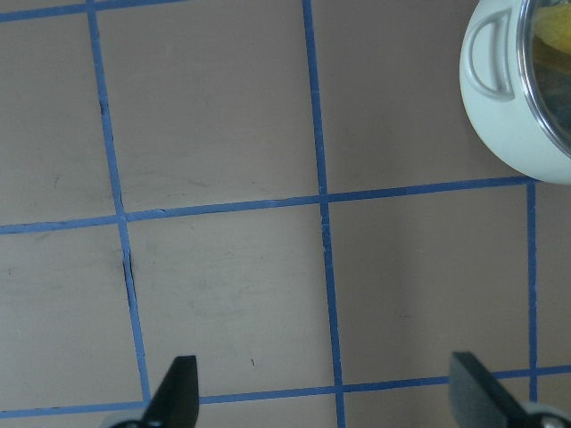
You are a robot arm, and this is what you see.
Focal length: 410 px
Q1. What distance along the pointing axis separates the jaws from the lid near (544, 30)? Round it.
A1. 24 cm in the pointing direction.

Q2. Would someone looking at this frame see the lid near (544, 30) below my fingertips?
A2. No.

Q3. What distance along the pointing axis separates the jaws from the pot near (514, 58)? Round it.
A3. 19 cm in the pointing direction.

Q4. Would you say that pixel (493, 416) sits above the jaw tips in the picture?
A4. No.

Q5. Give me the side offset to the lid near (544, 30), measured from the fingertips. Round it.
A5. That's 23 cm right.

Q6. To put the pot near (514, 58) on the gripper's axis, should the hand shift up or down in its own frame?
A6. It's up in the gripper's frame.

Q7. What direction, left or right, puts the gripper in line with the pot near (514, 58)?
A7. right

